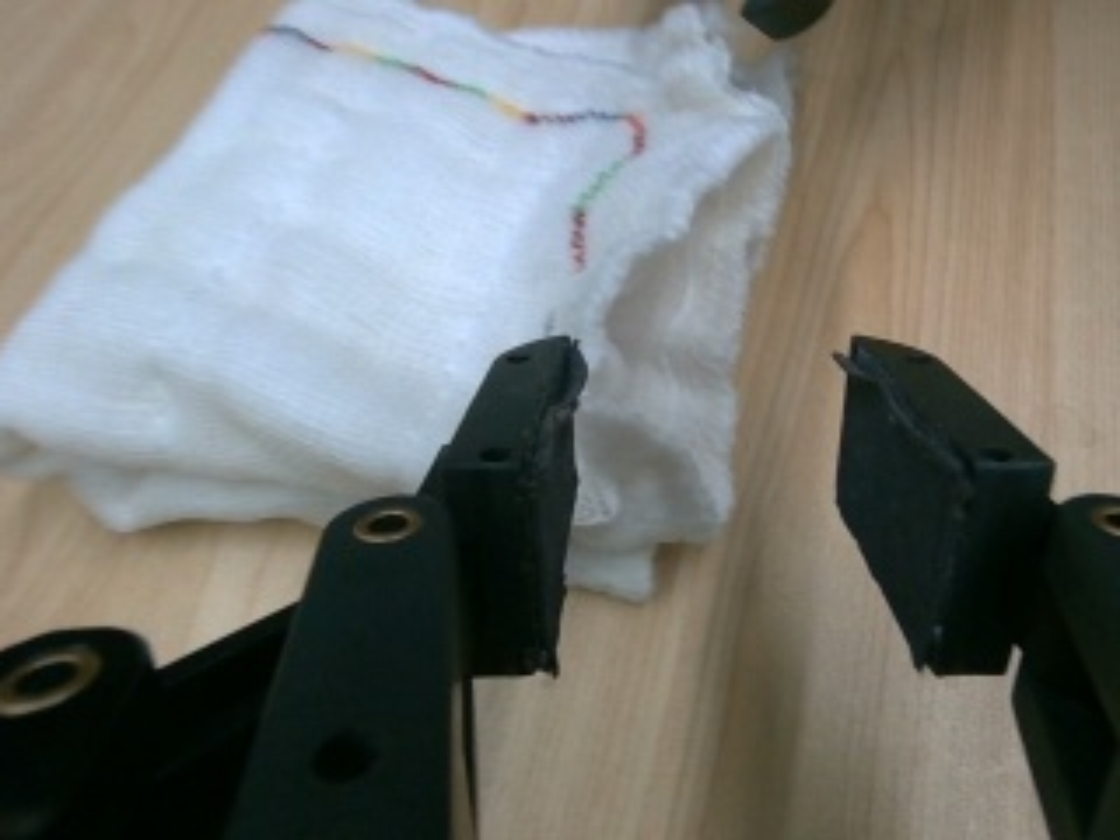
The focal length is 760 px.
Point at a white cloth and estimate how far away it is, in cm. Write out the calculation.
Location: (442, 190)
Opposite edges: (97, 227), (739, 313)
Apparent size = sqrt((739 - 97)**2 + (313 - 227)**2) = 648 px
Actual size ~ 12.7 cm
Depth = focal length * actual size / apparent size = 760 * 12.7 / 648 = 14.9 cm
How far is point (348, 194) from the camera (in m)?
0.153
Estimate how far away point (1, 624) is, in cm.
14.8
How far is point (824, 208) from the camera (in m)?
0.178
